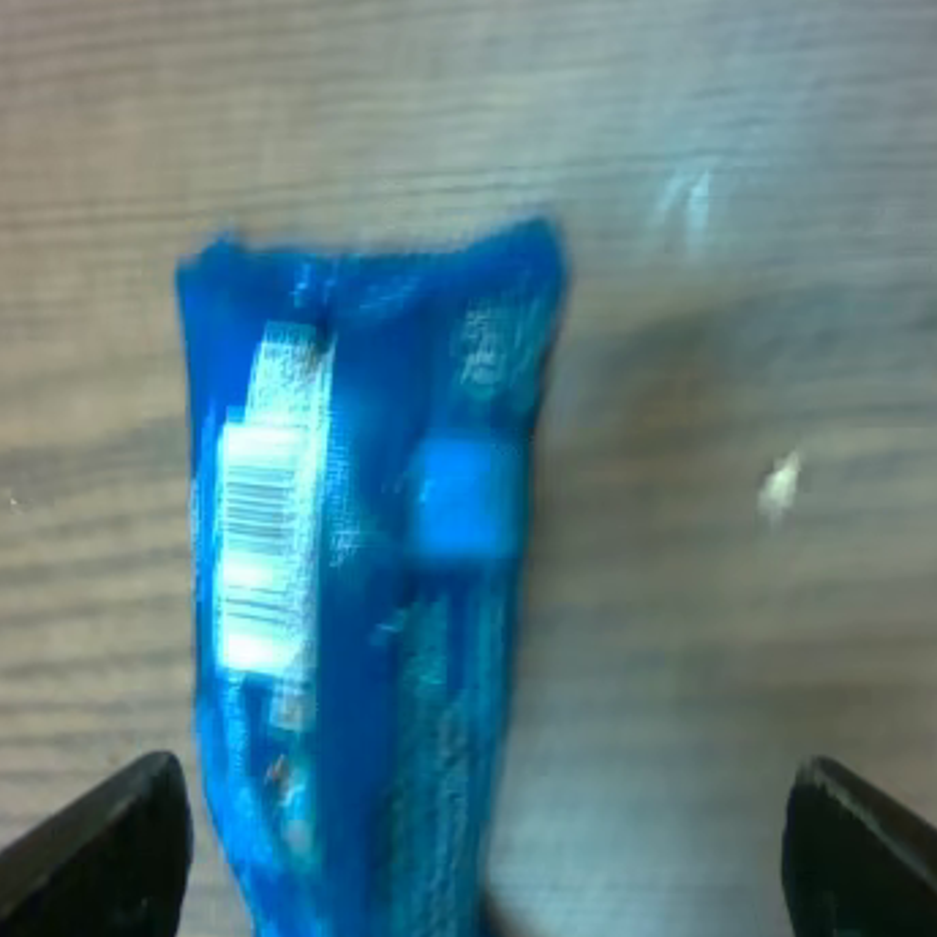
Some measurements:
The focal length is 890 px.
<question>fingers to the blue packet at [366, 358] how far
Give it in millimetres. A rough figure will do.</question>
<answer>60</answer>
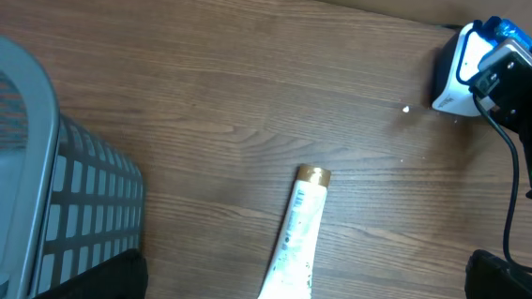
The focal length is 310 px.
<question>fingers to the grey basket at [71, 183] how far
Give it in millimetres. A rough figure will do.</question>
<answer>234</answer>
